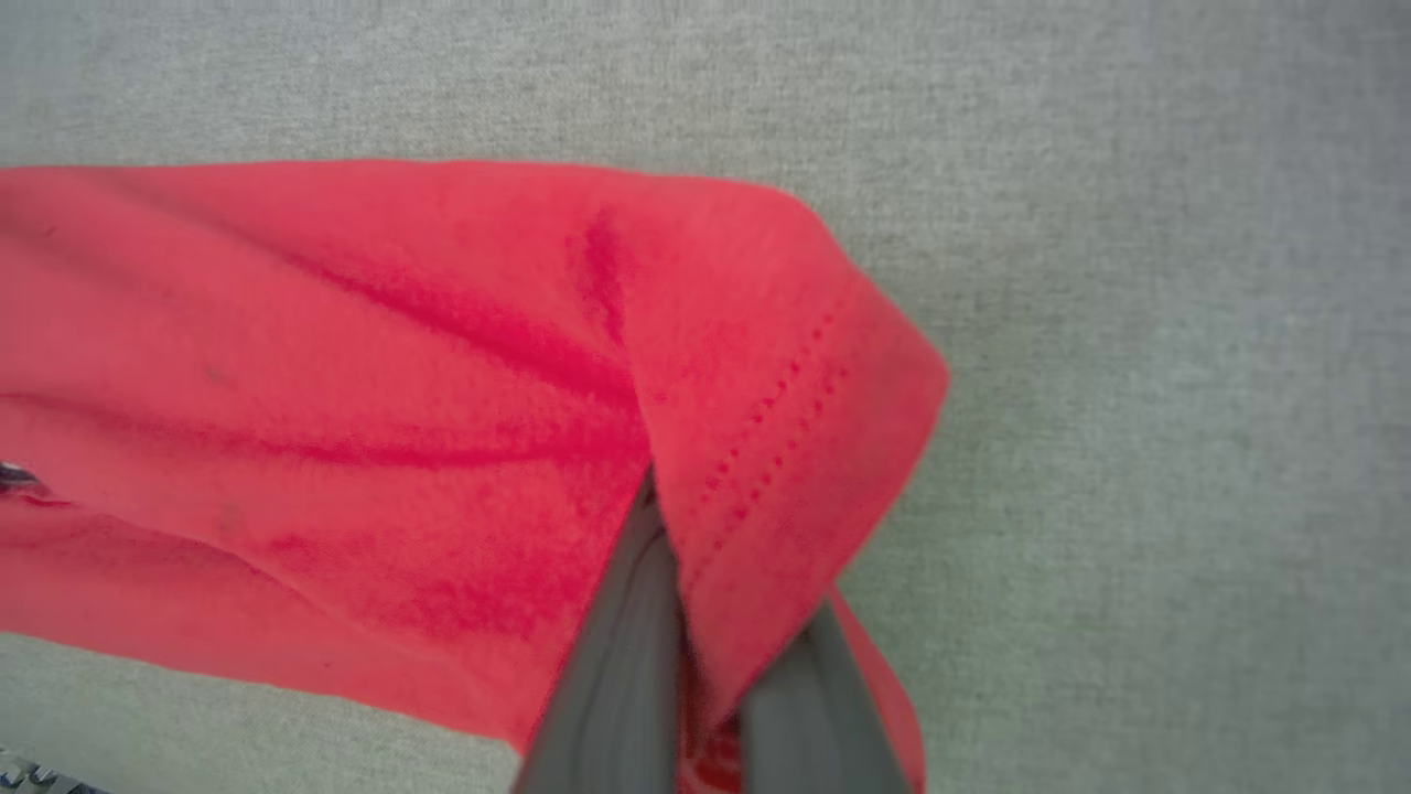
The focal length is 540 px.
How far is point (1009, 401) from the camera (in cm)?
11.2
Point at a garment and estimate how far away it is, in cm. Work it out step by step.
Pixel: (387, 387)
Edge pixels: (474, 162), (474, 732)
Size in the image = 732 − 162 = 570 px
Actual size ≈ 13.7 cm
Depth = focal length × actual size / size in the image = 540 × 13.7 / 570 = 13.0 cm
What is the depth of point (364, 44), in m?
0.135
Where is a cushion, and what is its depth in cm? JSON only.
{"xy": [1159, 330], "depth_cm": 10.9}
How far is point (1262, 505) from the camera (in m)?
0.105
